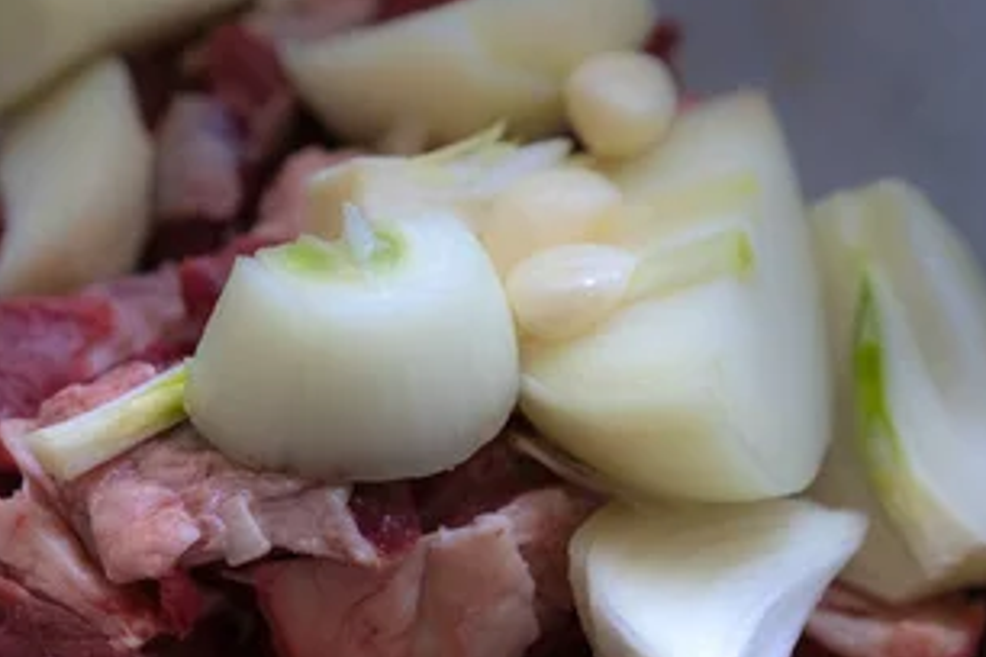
[INFO] depth to the chopped vegetable @ (x=929, y=404): 0.418 m
